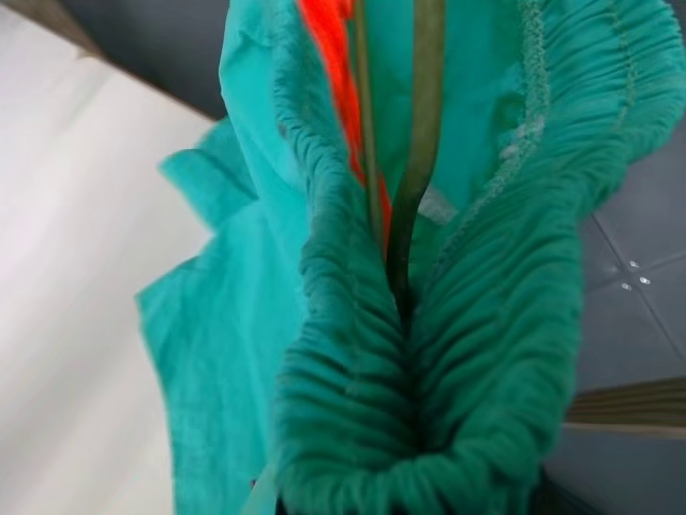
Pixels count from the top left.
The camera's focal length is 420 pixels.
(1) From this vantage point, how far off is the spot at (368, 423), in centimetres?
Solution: About 6.9 centimetres.
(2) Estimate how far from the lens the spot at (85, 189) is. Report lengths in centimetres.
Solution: About 32.7 centimetres.
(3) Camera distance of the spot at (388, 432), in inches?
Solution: About 2.7 inches.
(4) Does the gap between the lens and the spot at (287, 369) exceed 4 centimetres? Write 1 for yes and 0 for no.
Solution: 1
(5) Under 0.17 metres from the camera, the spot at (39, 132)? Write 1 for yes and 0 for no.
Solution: 0
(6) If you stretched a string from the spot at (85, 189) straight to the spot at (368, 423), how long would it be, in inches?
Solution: About 13.3 inches.
